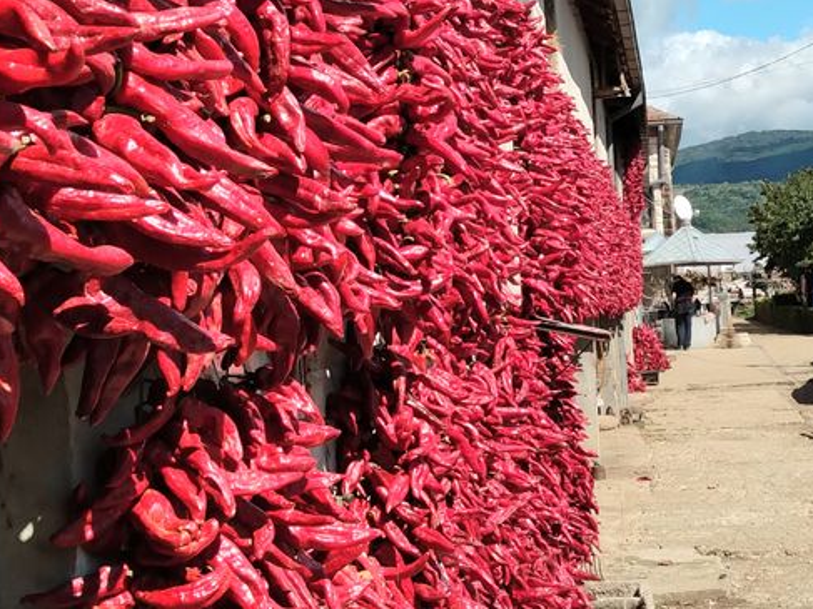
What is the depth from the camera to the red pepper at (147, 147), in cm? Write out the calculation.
Edge pixels: (96, 119), (202, 190)
True size across the line of sight: about 13.0 cm
Apparent size = sqrt((202 - 96)^2 + (190 - 119)^2) = 128 px
Focal length: about 1240 px
Depth = focal length * true size / apparent size = 1240 * 13.0 / 128 = 125.9 cm
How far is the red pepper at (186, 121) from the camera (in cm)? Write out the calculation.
Edge pixels: (124, 76), (270, 175)
True size across the line of sight: about 18.8 cm
Apparent size = sqrt((270 - 124)^2 + (175 - 76)^2) = 176 px
Depth = focal length * true size / apparent size = 1240 * 18.8 / 176 = 132.5 cm
